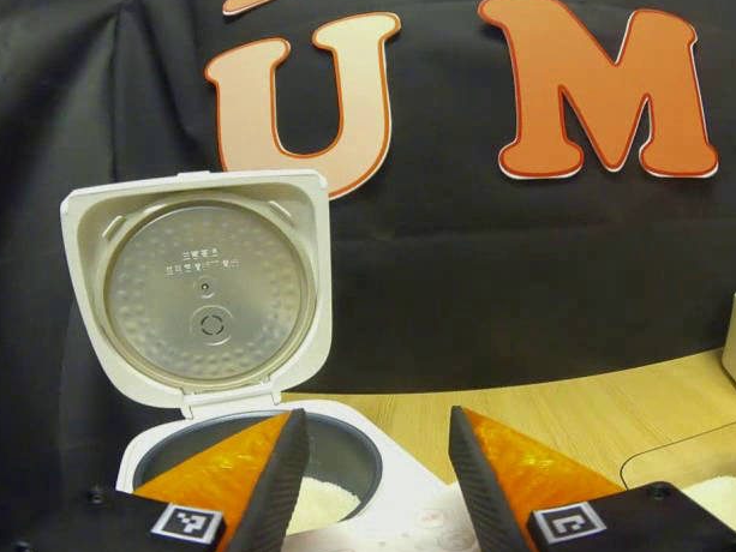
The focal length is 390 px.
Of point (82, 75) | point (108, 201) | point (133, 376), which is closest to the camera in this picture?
point (108, 201)

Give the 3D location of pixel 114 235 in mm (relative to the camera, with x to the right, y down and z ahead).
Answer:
(-222, -37, 282)

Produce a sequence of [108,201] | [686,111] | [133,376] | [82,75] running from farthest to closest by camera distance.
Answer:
[82,75] > [686,111] > [133,376] > [108,201]

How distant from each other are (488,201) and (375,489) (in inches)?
16.59

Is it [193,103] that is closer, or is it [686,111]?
[686,111]

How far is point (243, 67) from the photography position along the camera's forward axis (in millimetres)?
531

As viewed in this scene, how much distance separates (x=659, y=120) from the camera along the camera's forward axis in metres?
0.395

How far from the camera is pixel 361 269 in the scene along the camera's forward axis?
0.571 m

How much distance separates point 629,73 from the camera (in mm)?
382

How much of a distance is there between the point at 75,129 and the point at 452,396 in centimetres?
95.8

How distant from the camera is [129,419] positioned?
0.608 meters

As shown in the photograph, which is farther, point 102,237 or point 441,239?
point 441,239

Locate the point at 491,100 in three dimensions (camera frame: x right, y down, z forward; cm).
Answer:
(16.6, -26.6, 44.6)

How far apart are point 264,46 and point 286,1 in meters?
0.109

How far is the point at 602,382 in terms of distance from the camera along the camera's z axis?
1.910 ft

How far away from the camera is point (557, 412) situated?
53.8cm

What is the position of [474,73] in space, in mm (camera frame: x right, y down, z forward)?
(145, -309, 439)

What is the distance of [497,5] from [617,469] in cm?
73.9

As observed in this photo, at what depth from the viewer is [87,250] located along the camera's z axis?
0.269m

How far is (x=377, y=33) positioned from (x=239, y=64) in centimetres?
24.7

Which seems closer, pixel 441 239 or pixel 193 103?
pixel 441 239

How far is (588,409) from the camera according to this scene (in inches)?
20.37

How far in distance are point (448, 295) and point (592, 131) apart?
34.4 cm
